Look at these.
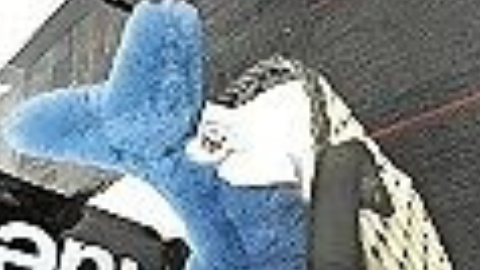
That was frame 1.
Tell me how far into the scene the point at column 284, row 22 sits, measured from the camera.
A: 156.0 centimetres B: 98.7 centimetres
B
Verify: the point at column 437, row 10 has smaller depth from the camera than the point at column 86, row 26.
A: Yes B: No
A
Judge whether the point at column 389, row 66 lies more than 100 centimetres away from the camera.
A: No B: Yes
A
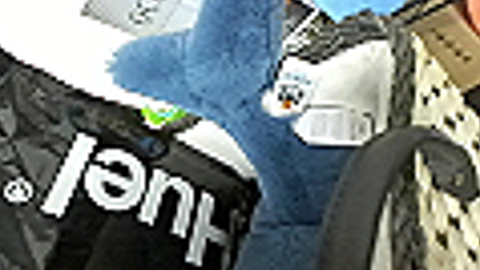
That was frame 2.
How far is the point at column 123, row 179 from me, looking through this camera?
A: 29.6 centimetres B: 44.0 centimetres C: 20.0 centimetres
A
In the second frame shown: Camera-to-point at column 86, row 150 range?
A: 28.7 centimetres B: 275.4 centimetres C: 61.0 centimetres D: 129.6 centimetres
A
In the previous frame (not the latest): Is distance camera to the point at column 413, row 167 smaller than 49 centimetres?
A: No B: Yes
A
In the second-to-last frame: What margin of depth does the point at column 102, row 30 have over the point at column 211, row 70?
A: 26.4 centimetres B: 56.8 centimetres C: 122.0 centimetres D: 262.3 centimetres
B
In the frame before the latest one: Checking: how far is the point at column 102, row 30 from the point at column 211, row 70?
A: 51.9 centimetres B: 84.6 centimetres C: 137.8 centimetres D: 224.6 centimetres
B
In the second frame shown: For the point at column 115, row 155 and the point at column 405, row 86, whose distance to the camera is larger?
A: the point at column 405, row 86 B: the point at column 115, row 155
B
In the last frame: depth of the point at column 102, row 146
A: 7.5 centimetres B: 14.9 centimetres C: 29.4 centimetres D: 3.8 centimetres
C
